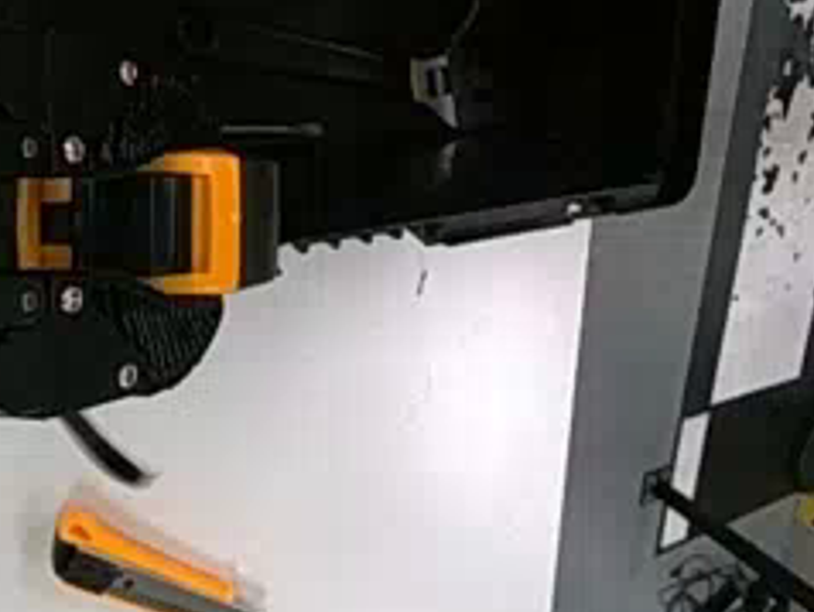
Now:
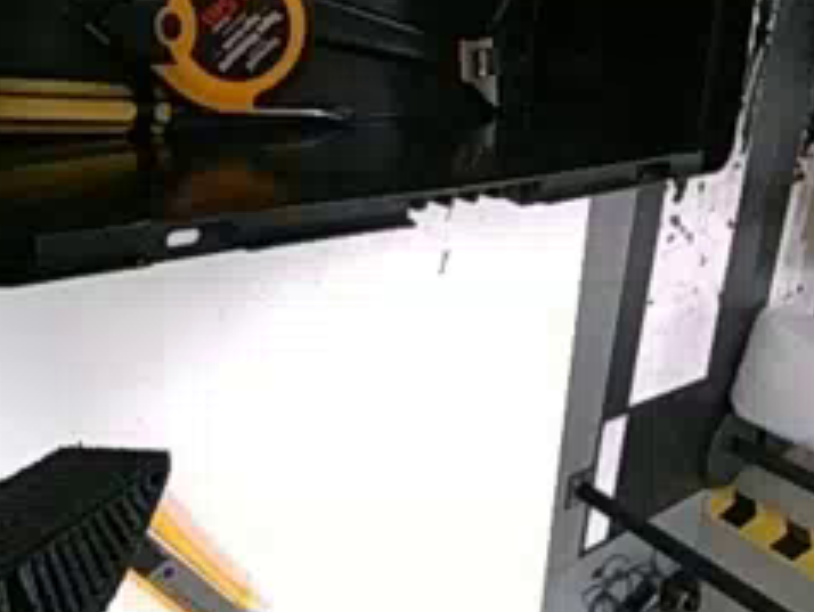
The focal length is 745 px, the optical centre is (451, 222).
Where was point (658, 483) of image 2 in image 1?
[743, 485]
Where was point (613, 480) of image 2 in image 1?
[693, 479]
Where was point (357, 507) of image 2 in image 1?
[330, 522]
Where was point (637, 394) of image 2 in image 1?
[720, 393]
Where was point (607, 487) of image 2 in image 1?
[685, 486]
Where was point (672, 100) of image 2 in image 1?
[631, 124]
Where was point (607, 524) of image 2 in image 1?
[685, 524]
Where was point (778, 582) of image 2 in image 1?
out of view
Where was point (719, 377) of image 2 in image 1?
out of view
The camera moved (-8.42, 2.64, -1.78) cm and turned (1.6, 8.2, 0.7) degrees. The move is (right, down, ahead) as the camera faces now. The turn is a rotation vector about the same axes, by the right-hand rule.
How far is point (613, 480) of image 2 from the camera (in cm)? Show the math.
Match in image 1: (693, 479)
Lens distortion: small
With the camera's turn undone = (693, 479) rotated by (-1.6, -8.2, -0.7) degrees = (585, 491)
Parallax in x = 585 - 613 = -28 px
Pixels from centre = 585 - 451 = 134 px
Depth = (focal length * move right - pixels from centre * move ahead) / parallax = (745 * (-8.42) - 134 * (-1.78)) / (-28) = (-6272.9 - (-238.52)) / (-28) = -6034.38 / (-28) = 215.5 cm
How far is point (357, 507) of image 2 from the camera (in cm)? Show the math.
Match in image 1: (330, 522)
Lens distortion: small
With the camera's turn undone = (330, 522) rotated by (-1.6, -8.2, -0.7) degrees = (219, 560)
Parallax in x = 219 - 357 = -138 px
Pixels from centre = 219 - 451 = -232 px
Depth = (focal length * move right - pixels from centre * move ahead) / parallax = (745 * (-8.42) - (-232) * (-1.78)) / (-138) = (-6272.9 - 412.96) / (-138) = -6685.86 / (-138) = 48.4 cm
